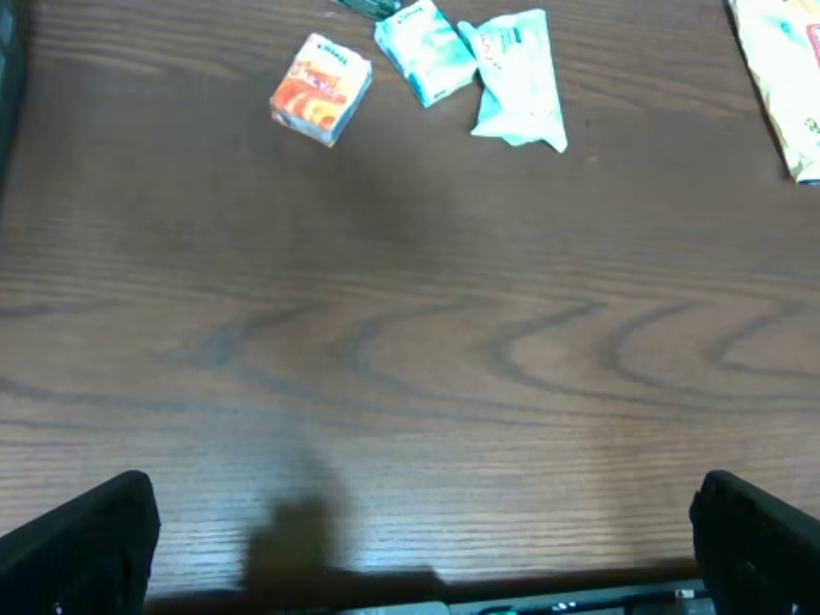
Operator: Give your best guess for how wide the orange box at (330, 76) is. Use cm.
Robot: That'd be about 5.5 centimeters.
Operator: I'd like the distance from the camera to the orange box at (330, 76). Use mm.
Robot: The orange box at (330, 76) sits about 421 millimeters away.
